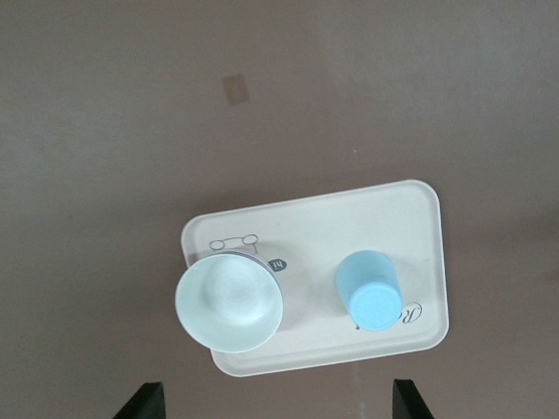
axial distance tip to the light blue cup near (366, 282) (centimetres): 23.3
planar end effector move to the light blue cup near (366, 282) (centimetres; count right and up as positive): (7.3, 0.1)
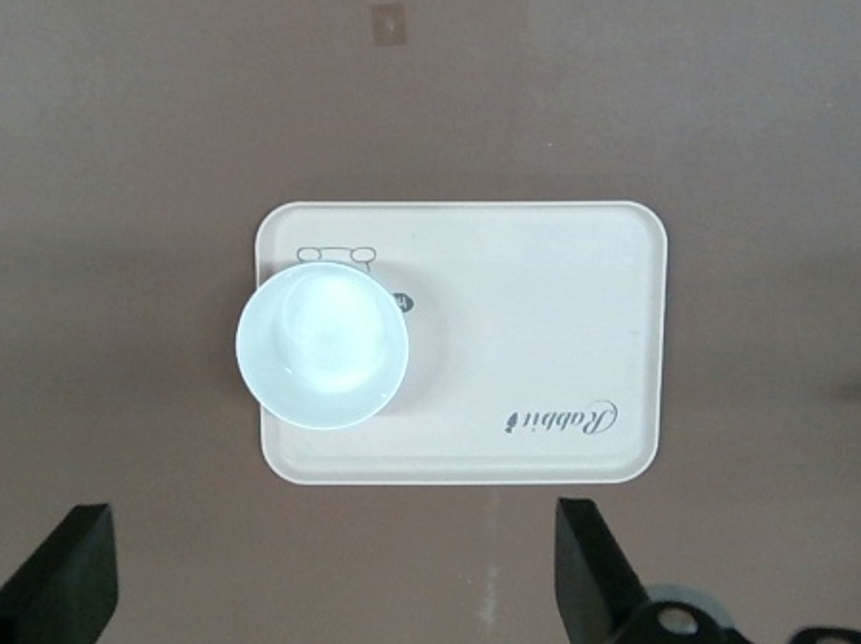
axial distance tip to the pale round container near (323, 340) (centimetres): 38.5
